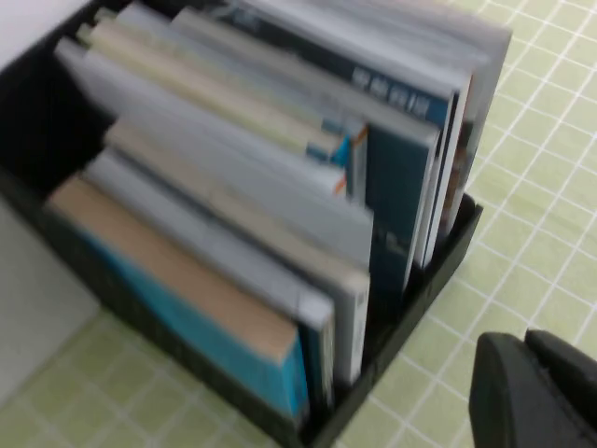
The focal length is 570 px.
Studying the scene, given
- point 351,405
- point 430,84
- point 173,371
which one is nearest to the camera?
point 430,84

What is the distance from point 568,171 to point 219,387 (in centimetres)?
43.5

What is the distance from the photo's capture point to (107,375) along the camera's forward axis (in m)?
0.536

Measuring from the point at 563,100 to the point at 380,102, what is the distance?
0.452 meters

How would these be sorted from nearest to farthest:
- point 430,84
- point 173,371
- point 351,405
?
point 430,84 → point 351,405 → point 173,371

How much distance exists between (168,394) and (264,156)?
0.312 meters

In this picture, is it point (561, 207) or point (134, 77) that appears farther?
point (561, 207)

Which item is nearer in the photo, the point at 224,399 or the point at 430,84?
the point at 430,84

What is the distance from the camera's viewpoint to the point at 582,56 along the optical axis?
27.92 inches

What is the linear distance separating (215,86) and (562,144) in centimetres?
46.5

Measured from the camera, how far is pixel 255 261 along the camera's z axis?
302 millimetres

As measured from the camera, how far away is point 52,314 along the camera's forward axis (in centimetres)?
52.5

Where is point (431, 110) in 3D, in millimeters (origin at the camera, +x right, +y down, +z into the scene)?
(70, -63, 303)

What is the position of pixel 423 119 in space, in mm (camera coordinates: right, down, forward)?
(67, -60, 308)

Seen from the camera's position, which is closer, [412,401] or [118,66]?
[118,66]

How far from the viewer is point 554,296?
55.0 centimetres

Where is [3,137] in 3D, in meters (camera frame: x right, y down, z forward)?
(-0.207, -0.064, 0.399)

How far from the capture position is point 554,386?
91mm

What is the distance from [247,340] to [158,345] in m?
0.276

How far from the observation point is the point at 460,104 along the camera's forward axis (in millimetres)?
302

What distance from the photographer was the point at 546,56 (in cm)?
71.4

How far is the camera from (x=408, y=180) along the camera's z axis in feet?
1.093

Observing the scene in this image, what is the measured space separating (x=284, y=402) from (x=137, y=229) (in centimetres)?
13.4
